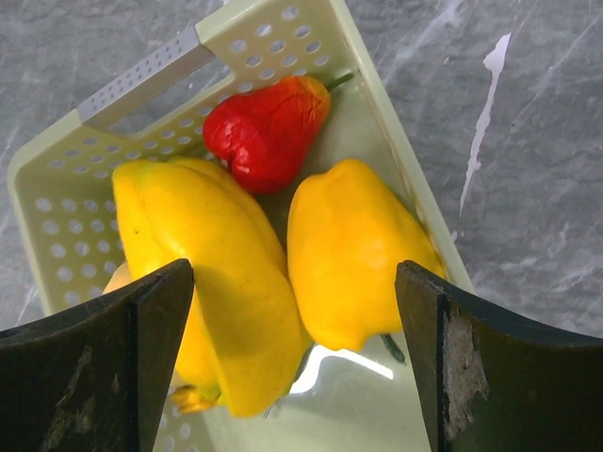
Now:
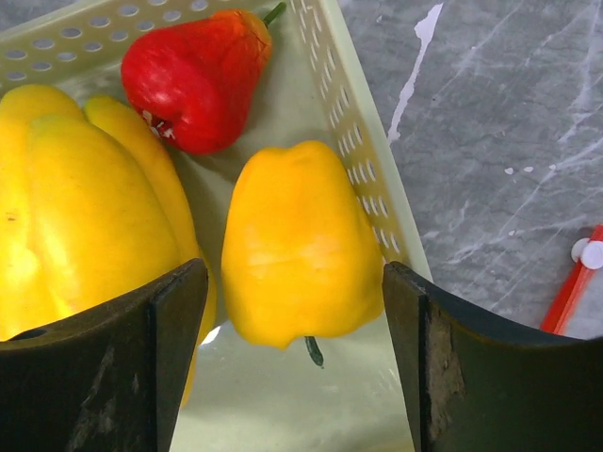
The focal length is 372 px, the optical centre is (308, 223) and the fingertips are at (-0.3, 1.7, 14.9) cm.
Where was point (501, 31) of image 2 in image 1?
[581, 46]
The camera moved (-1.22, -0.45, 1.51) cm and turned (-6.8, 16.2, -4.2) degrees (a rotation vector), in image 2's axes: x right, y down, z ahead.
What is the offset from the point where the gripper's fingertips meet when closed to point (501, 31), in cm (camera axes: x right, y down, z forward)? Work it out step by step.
Match in image 1: (581, 46)
Lens distortion: small
With the camera's turn undone = (581, 46) rotated by (6.8, -16.2, 4.2) degrees = (466, 36)
Parallax in x = 466 - 501 = -35 px
Pixels from centre = 466 - 308 = 158 px
Depth = (focal length * move right - pixels from centre * move ahead) / parallax = (372 * (-1.22) - 158 * 1.51) / (-35) = (-453.84 - 238.58) / (-35) = -692.42 / (-35) = 19.8 cm
Right of the camera ~ 10.4 cm
Down from the camera ~ -10.4 cm
Offset = (right, down, depth) - fingertips = (10.4, -10.4, 19.8) - (-0.3, 1.7, 14.9) = (10.7, -12.1, 4.9) cm
Between the fingers? no
